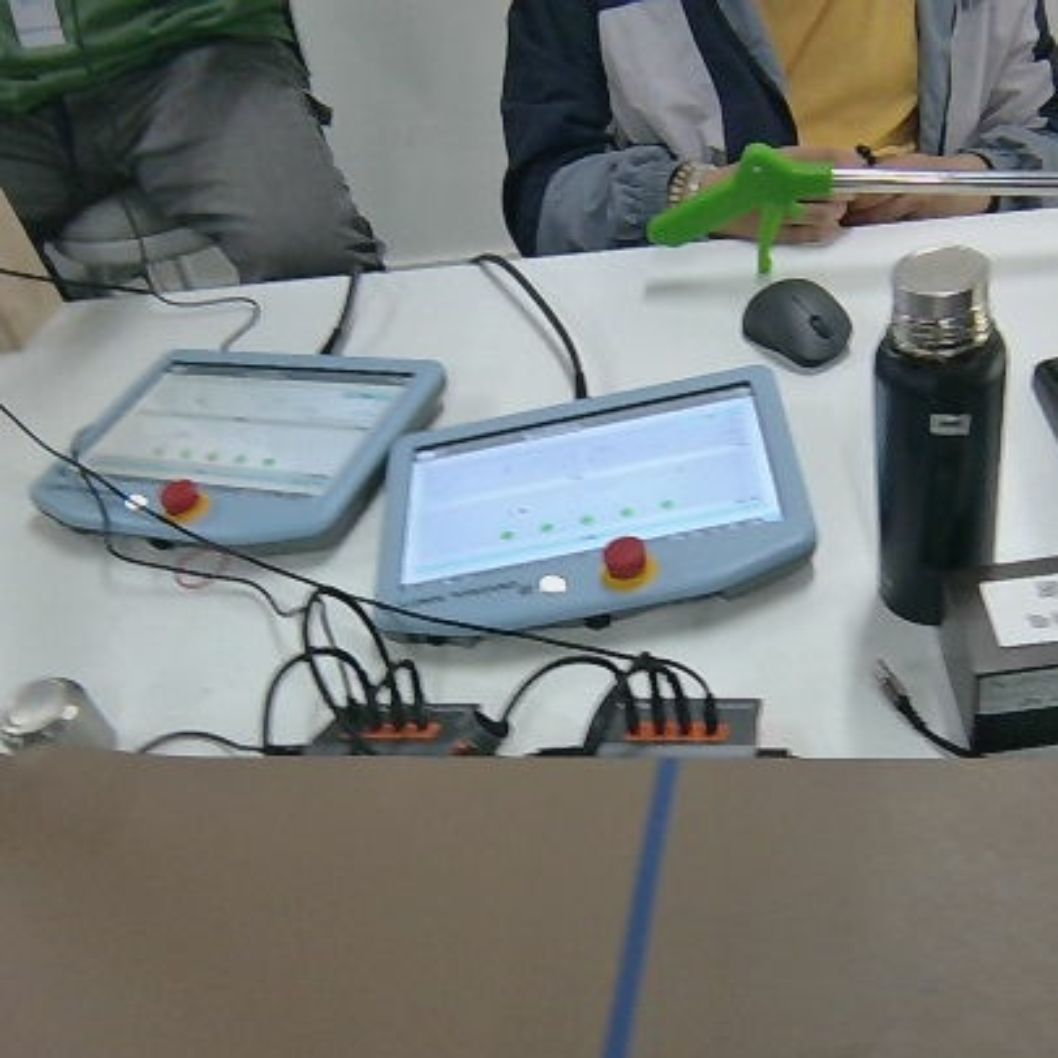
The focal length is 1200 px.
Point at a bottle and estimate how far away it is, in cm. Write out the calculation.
Location: (942, 358)
Opposite edges: (940, 248), (940, 621)
Apparent size = 621 - 248 = 373 px
Actual size: about 20.1 cm
Depth = focal length * actual size / apparent size = 1200 * 20.1 / 373 = 64.7 cm
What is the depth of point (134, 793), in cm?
56.6
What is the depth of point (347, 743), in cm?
65.5
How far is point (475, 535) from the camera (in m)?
0.780
